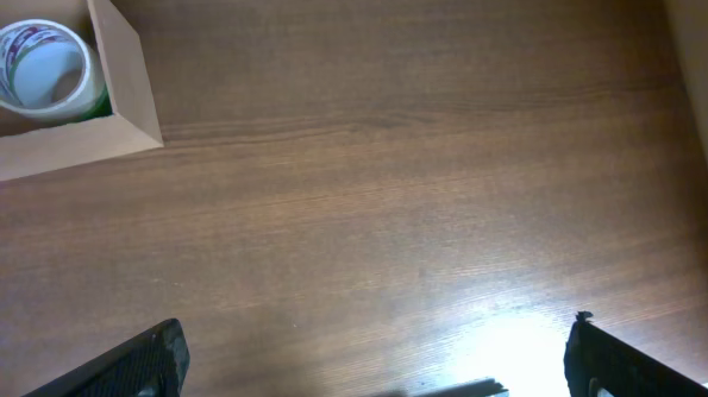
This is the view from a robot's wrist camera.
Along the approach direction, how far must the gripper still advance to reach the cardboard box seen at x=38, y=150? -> 26.1 cm
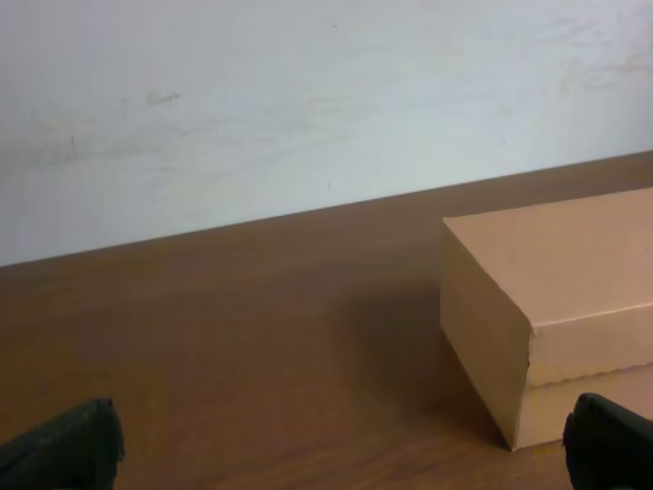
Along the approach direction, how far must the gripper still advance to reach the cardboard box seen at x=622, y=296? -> 14.3 cm
